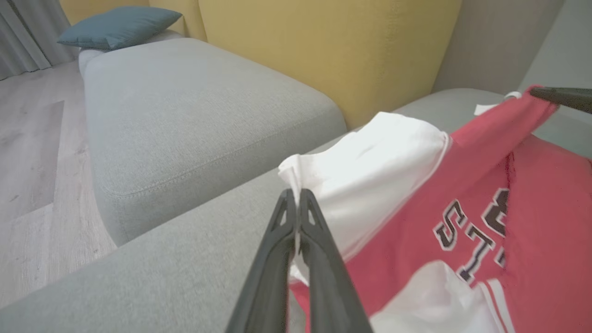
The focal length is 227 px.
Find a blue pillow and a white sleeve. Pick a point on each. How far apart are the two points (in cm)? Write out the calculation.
Blue pillow: at (121, 25), depth: about 106.5 cm
White sleeve: at (370, 162), depth: about 15.0 cm
Difference across the image: about 117.5 cm
Depth difference = 106.5 - 15.0 = 91.5 cm
Distance = sqrt(difference across the image^2 + depth difference^2) = sqrt(117.5^2 + 91.5^2) = 148.9 cm
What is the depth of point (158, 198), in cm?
36.8
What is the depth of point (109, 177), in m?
0.378
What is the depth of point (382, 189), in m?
0.146
